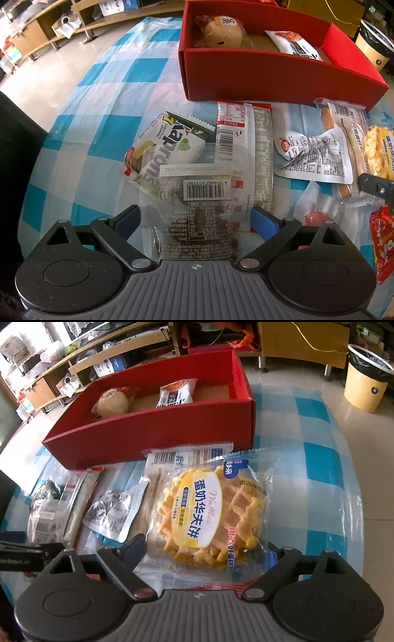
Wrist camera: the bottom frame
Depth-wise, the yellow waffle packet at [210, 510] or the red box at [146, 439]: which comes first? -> The yellow waffle packet.
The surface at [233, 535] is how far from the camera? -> Approx. 11 cm.
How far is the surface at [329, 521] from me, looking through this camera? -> Approx. 15 cm.
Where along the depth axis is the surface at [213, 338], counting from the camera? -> Approx. 71 cm.
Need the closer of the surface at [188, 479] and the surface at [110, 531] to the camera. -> The surface at [188, 479].
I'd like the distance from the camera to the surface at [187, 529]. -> Approx. 12 cm.
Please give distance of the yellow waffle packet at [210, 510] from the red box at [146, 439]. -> Approx. 12 cm.
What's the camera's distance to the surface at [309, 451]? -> Approx. 20 cm.
